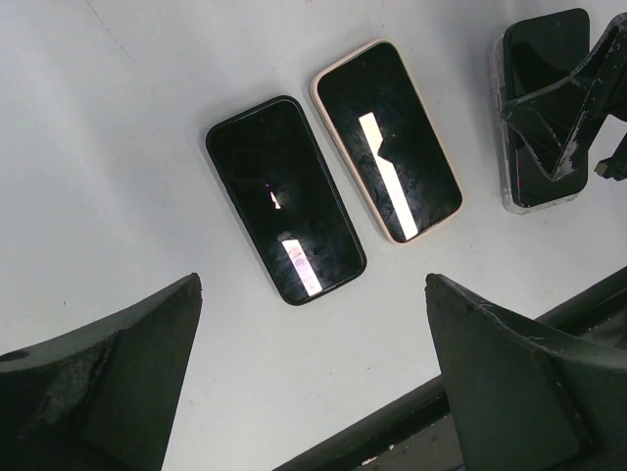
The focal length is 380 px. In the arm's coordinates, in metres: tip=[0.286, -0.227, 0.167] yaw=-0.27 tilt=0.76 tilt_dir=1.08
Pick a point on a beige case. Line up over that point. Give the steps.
Beige case: pixel (351, 56)
Where the gripper would land: (275, 235)
Gap right in the image ≈ 0.058 m
Gap up in the image ≈ 0.131 m
Image right, in the arm's axes = (cos(yaw), sin(yaw)) = (cos(-0.27), sin(-0.27)) = (0.964, -0.267)
Image up, in the arm's axes = (-sin(yaw), cos(yaw)) = (0.267, 0.964)
Move = gap right · image right + gap up · image up = 0.058 · (0.964, -0.267) + 0.131 · (0.267, 0.964) = (0.091, 0.111) m
Target = tip + move = (0.286, -0.227) + (0.091, 0.111) = (0.377, -0.116) m
Length of the move = √(0.091² + 0.111²) = 0.144 m
Already lined up (within 0.02 m)? 0.144 ≥ 0.02, so no
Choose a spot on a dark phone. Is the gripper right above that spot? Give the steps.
Dark phone: pixel (545, 48)
Where the gripper would land: (275, 235)
Gap right in the image ≈ 0.215 m
Gap up in the image ≈ 0.143 m
Image right, in the arm's axes = (cos(yaw), sin(yaw)) = (cos(-0.27), sin(-0.27)) = (0.964, -0.267)
Image up, in the arm's axes = (-sin(yaw), cos(yaw)) = (0.267, 0.964)
Move = gap right · image right + gap up · image up = 0.215 · (0.964, -0.267) + 0.143 · (0.267, 0.964) = (0.245, 0.080) m
Target = tip + move = (0.286, -0.227) + (0.245, 0.080) = (0.531, -0.147) m
Length of the move = √(0.245² + 0.080²) = 0.258 m
Lined up (within 0.02 m)? 0.258 ≥ 0.02, so no
